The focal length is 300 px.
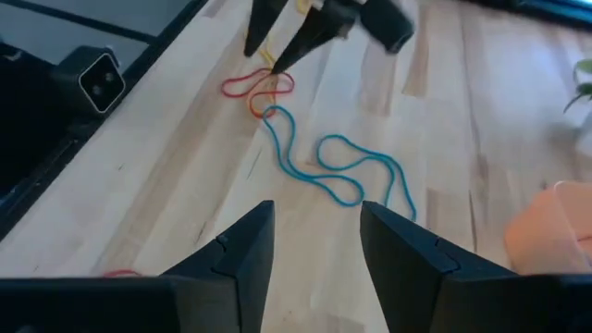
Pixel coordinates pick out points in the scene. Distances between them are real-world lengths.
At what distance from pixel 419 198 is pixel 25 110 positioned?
37.7 centimetres

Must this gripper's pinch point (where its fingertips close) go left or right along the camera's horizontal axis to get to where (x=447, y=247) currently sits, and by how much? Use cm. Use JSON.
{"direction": "right", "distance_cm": 2.6}

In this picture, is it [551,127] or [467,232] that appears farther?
[551,127]

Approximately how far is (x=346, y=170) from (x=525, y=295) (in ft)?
0.823

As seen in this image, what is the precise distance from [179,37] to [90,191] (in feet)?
0.712

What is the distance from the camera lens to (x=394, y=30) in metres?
0.226

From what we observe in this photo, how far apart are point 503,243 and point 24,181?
41.4cm

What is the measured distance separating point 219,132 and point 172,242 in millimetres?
114

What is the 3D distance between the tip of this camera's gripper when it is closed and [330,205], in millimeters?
162

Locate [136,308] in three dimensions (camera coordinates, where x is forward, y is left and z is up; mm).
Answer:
(34, 18, -16)

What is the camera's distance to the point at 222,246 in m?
0.070

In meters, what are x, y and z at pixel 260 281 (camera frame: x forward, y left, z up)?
(0.081, 0.009, -0.031)

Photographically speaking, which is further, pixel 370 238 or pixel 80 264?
pixel 80 264

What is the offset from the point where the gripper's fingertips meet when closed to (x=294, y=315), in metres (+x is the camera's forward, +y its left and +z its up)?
(0.107, 0.010, -0.090)

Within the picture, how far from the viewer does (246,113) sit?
315 mm

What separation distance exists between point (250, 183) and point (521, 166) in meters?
0.290

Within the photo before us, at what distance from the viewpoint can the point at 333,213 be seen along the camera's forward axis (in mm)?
266

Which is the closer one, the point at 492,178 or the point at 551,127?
the point at 492,178

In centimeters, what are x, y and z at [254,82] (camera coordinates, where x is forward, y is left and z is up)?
(34.1, 4.5, 9.3)

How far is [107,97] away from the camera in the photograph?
0.909 feet

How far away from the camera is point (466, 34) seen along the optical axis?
0.458 metres

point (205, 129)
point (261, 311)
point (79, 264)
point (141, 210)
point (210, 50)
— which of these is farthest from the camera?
point (210, 50)

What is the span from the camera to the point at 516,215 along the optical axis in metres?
0.288

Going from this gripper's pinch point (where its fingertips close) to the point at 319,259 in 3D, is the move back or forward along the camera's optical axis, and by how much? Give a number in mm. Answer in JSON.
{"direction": "forward", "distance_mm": 132}

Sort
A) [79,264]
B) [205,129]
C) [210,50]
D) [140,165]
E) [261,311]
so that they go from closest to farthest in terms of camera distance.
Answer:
[261,311], [79,264], [140,165], [205,129], [210,50]

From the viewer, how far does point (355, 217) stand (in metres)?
0.265

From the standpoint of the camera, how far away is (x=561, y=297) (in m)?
0.037
